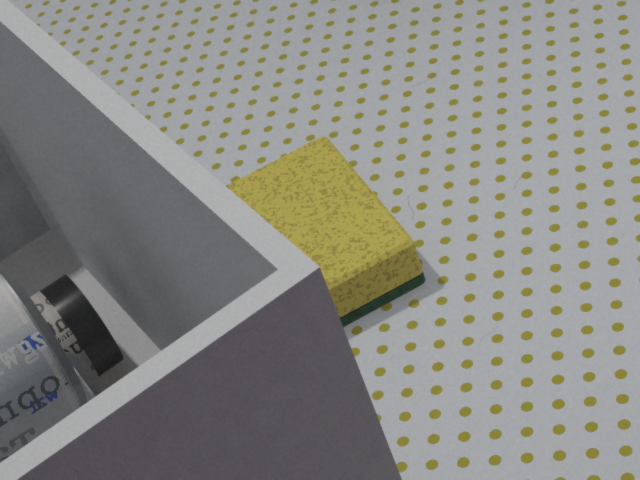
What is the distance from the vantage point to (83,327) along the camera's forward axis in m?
0.637

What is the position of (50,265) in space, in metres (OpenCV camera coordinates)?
(-0.149, 0.014, 0.743)

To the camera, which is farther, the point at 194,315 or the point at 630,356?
the point at 630,356

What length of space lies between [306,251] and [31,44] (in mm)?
207

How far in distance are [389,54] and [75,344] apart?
280 millimetres

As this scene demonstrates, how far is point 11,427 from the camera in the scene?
502 mm

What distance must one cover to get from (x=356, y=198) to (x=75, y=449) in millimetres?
345

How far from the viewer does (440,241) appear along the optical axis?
0.678 metres

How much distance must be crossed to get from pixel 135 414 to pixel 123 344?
1.099 feet

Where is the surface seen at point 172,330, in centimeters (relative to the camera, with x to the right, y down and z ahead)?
(-6.6, 4.0, 59.8)

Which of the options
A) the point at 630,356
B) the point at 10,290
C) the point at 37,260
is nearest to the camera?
the point at 10,290

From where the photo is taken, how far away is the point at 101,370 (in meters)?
0.652

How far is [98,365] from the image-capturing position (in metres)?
0.647

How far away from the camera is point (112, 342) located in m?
0.645

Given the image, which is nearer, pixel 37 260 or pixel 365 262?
pixel 365 262

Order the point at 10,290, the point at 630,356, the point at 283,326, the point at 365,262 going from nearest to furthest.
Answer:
the point at 283,326 < the point at 10,290 < the point at 630,356 < the point at 365,262

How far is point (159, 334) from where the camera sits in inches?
25.25

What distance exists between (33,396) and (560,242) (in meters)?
0.277

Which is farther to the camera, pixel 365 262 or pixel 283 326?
pixel 365 262

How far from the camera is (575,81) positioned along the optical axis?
29.07 inches

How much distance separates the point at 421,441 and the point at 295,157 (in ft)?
0.609

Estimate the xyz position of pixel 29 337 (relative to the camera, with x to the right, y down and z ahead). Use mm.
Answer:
(-108, 36, 500)

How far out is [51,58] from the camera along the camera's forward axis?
0.478 metres
